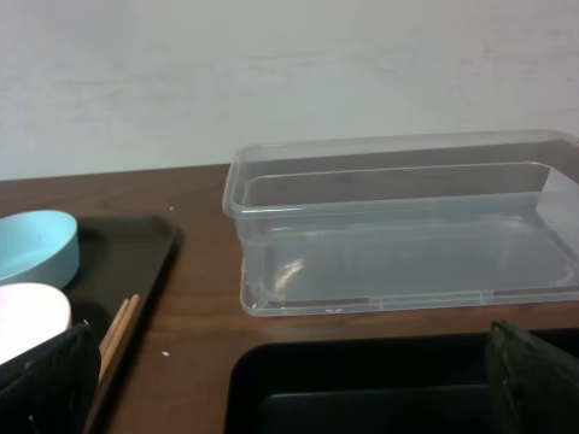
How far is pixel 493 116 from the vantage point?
59.1cm

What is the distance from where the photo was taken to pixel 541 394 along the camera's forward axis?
7.1 centimetres

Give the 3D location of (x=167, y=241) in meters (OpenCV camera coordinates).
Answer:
(-0.136, 0.028, 0.434)

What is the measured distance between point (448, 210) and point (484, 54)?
37.6cm

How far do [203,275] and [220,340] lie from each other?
88mm

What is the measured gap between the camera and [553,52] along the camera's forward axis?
1.796 feet

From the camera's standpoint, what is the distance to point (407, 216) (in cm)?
29.0

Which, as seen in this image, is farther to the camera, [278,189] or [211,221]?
[211,221]

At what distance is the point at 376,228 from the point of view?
0.974 ft

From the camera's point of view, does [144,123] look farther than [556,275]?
Yes

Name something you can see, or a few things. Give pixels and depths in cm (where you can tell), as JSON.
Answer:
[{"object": "shallow black tray", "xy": [385, 386], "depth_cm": 26.3}, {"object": "clear plastic tub", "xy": [431, 229]}]

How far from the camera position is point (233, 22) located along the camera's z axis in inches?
20.19

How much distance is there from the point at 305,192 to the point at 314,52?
24.4 centimetres

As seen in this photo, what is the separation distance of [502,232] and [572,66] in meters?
0.406

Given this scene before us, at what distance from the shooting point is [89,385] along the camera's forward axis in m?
0.095

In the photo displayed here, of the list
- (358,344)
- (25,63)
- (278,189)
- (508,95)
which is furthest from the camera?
(508,95)

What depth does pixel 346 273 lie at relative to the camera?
0.327 metres

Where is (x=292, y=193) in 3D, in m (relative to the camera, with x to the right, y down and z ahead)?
(0.003, -0.024, 0.398)
